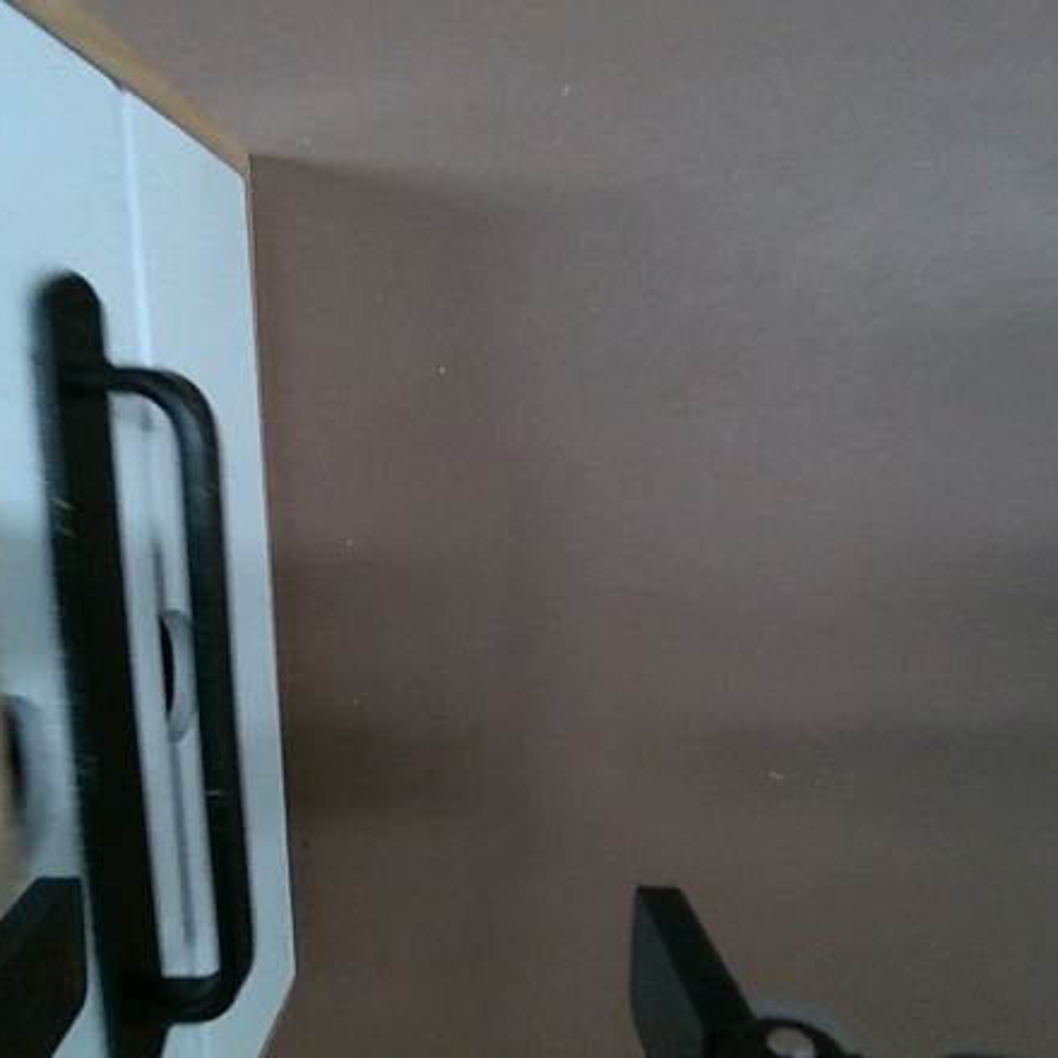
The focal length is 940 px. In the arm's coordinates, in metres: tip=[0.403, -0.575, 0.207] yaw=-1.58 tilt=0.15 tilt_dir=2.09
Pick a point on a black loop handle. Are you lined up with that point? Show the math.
Black loop handle: at (147, 1003)
Where the gripper would land: (461, 655)
Error right in the image: about -0.063 m
Error up in the image: about -0.048 m
Image right, in the arm's axes = (cos(yaw), sin(yaw)) = (cos(-1.58), sin(-1.58)) = (-0.009, -1.000)
Image up, in the arm's axes = (-sin(yaw), cos(yaw)) = (1.000, -0.009)
Move = error right * image right + error up * image up = -0.063 * (-0.009, -1.000) + (-0.048) * (1.000, -0.009) = (-0.047, 0.063) m
Target = tip + move = (0.403, -0.575) + (-0.047, 0.063) = (0.356, -0.512) m
Distance to move = sqrt((-0.047)^2 + 0.063^2) = 0.079 m
Lined up (within 0.02 m)? 0.079 >= 0.02, so no
